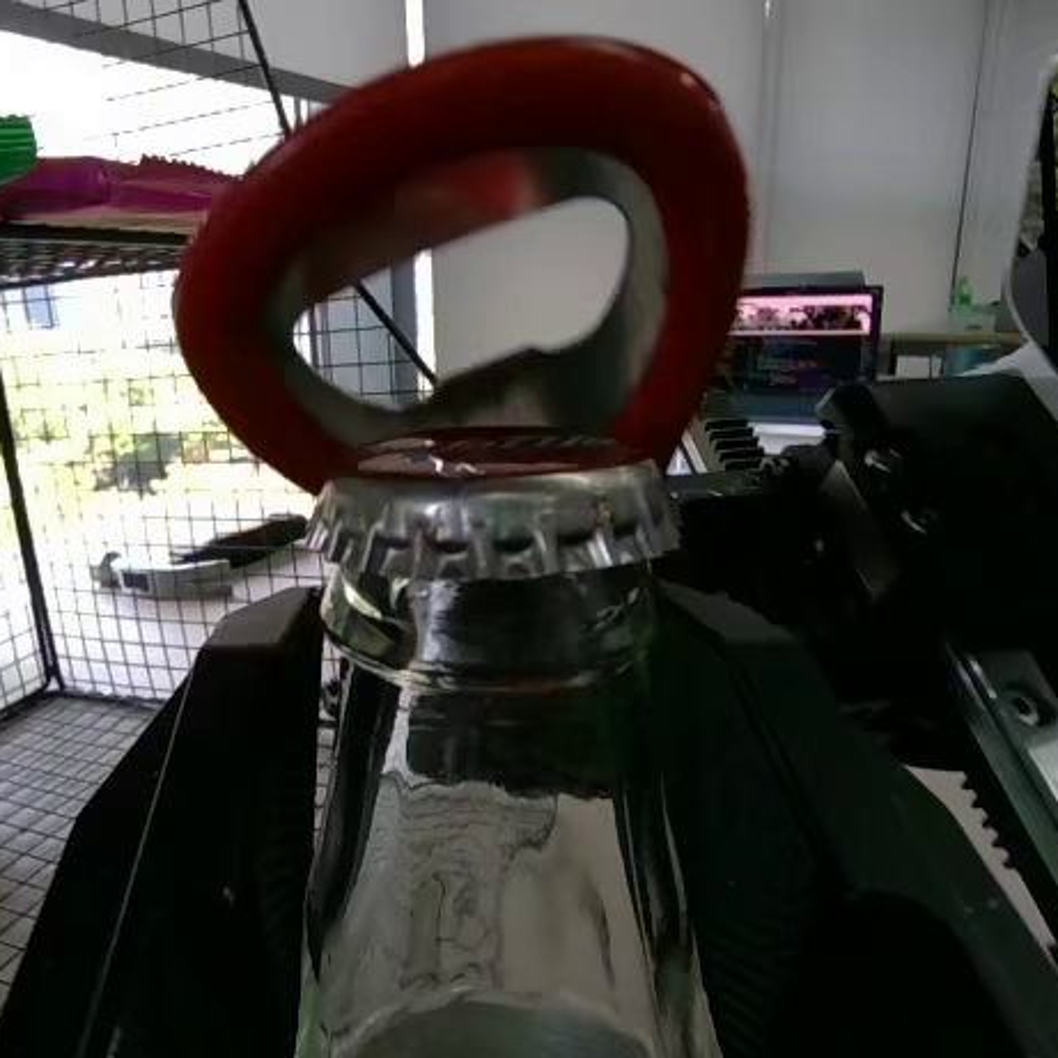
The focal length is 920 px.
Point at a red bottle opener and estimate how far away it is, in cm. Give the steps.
Pixel: (473, 138)
Opposite edges: (177, 287), (746, 235)
Apparent span = √((746 − 177)² + (287 − 235)²) = 571 px
Actual span ≈ 4.2 cm
Distance = focal length × actual span ÷ apparent span = 920 × 4.2 ÷ 571 = 6.8 cm
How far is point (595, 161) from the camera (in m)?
0.07
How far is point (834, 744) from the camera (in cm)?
6.6
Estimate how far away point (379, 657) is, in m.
0.08
